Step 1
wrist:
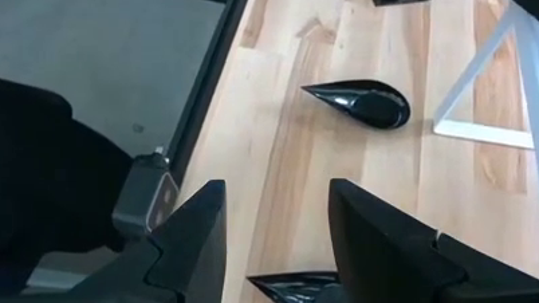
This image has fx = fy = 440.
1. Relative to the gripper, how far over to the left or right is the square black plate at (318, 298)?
right 37 mm
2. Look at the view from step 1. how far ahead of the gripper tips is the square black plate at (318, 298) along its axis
~137 mm
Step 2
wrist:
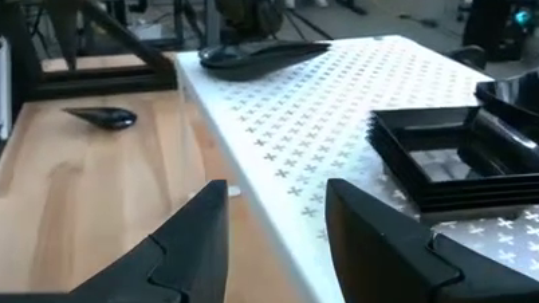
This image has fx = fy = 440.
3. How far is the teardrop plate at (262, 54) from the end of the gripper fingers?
~227 mm
